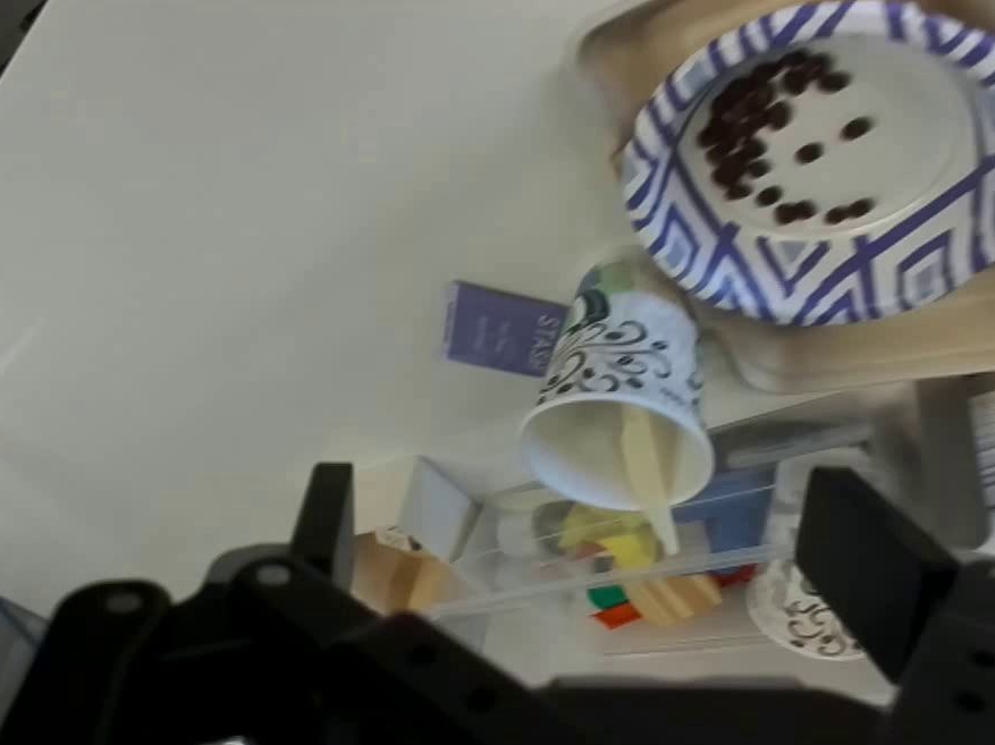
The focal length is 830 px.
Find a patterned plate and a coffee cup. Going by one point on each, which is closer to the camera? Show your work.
Patterned plate: at (918, 130), depth: about 31.9 cm
Coffee cup: at (612, 357), depth: about 36.8 cm
Comparison: 31.9 < 36.8
Closer to the camera: patterned plate
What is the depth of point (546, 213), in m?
0.420
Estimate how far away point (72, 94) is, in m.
0.443
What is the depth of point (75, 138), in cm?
46.8
